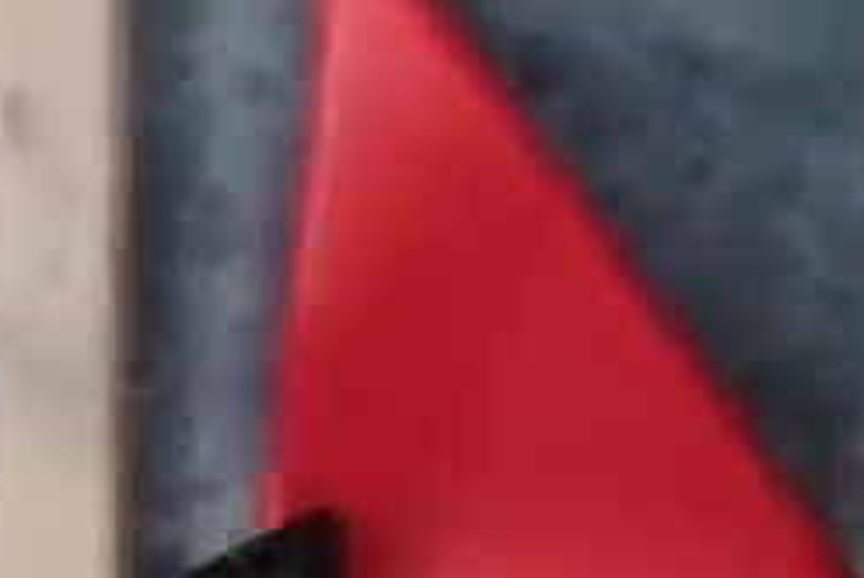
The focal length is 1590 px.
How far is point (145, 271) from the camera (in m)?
0.119
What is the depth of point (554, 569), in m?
0.119
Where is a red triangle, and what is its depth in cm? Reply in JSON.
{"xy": [484, 481], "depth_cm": 11.7}
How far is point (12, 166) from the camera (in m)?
0.108
